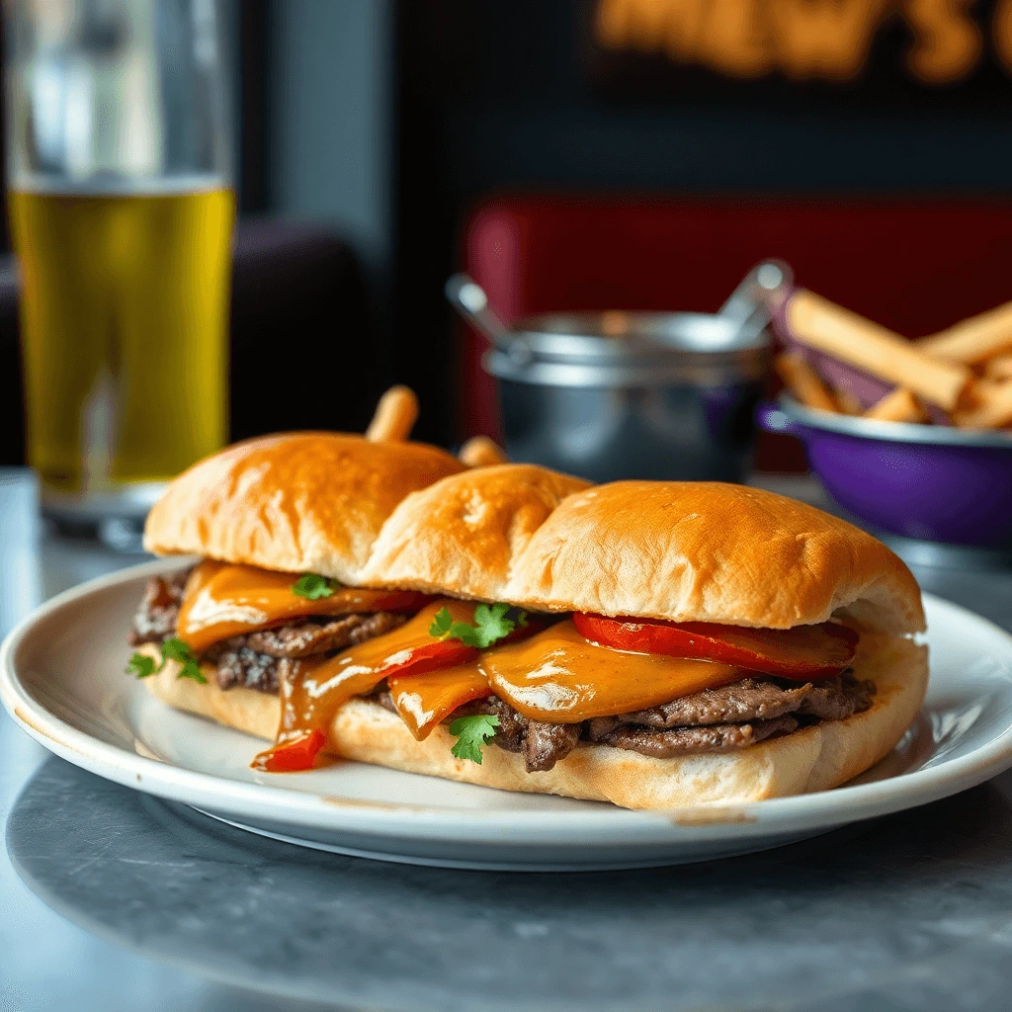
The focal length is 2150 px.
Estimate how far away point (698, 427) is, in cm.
84.4
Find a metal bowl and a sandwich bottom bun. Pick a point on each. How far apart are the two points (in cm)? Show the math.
Metal bowl: at (632, 394), depth ≈ 83.3 cm
Sandwich bottom bun: at (610, 766), depth ≈ 54.2 cm
Gap across the image ≈ 11.1 cm
Depth gap = 83.3 − 54.2 = 29.1 cm
Distance = √(gap across the image² + depth gap²) = √(11.1² + 29.1²) = 31.1 cm
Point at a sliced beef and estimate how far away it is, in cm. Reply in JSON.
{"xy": [749, 705], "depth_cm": 52.9}
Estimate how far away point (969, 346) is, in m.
0.845
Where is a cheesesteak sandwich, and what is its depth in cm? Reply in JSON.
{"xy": [533, 630], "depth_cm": 57.5}
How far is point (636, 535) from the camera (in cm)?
55.6
